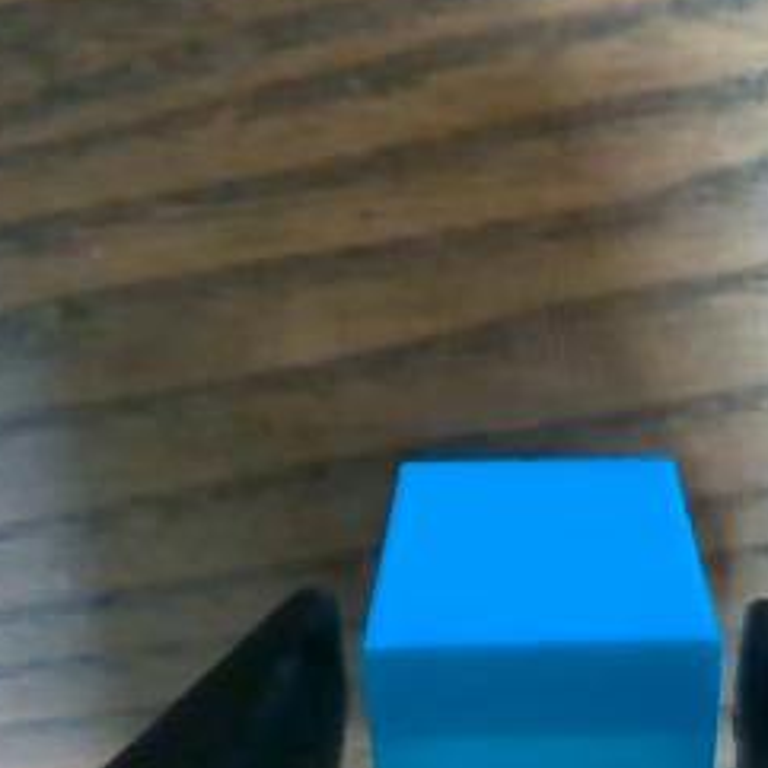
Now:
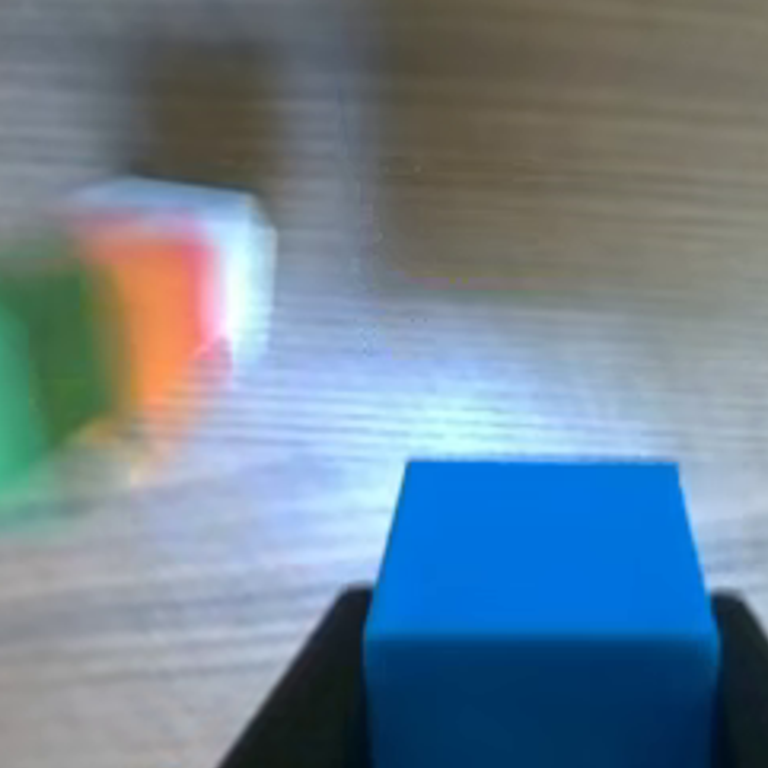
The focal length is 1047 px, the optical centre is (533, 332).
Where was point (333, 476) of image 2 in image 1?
out of view
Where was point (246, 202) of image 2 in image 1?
out of view
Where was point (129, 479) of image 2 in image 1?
out of view
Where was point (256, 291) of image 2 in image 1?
out of view
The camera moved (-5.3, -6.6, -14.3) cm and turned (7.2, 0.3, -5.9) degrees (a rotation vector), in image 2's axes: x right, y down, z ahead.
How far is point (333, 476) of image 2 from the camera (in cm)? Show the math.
Same point in image 1: out of view, so can't triangulate
Estimated depth ≈ 22.2 cm
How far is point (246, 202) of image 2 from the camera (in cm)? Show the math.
Same point in image 1: out of view, so can't triangulate
Estimated depth ≈ 20.9 cm
